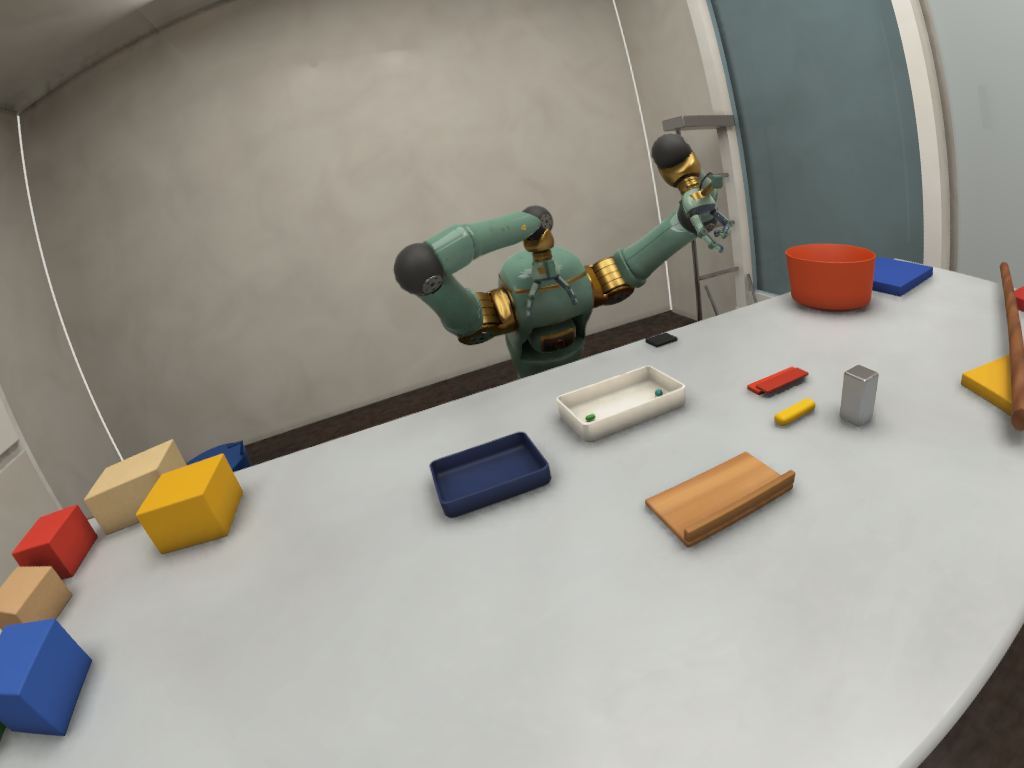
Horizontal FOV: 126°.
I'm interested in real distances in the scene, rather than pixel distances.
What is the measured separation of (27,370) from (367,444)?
2.728m

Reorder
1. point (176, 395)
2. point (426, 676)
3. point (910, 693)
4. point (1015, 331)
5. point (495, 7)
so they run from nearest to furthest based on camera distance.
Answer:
point (910, 693), point (426, 676), point (1015, 331), point (495, 7), point (176, 395)

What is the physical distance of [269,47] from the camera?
1992 mm

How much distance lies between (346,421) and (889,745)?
9.492 feet

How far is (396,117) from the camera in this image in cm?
239.2

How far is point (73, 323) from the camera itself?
2099 mm

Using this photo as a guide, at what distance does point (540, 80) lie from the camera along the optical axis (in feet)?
8.333

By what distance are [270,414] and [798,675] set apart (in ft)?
10.109

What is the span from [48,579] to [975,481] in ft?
3.911

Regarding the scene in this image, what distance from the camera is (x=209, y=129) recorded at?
2.059 metres

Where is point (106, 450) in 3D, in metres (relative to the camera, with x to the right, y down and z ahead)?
(-2.757, 0.452, 2.289)

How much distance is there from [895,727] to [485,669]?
308mm

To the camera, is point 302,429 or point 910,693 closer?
point 910,693

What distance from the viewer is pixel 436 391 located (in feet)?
9.466

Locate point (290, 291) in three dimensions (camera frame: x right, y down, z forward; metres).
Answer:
(-1.339, -0.559, 2.554)

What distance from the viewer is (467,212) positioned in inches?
106.99

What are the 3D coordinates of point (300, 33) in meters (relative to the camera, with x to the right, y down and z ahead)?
(-1.264, -2.095, 2.019)

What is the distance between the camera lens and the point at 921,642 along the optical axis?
21.0cm

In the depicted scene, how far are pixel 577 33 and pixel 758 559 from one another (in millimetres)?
3293

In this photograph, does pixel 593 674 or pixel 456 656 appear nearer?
pixel 593 674

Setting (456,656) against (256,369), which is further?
(256,369)

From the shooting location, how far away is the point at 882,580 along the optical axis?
27.5cm

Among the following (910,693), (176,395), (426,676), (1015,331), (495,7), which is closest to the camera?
(910,693)
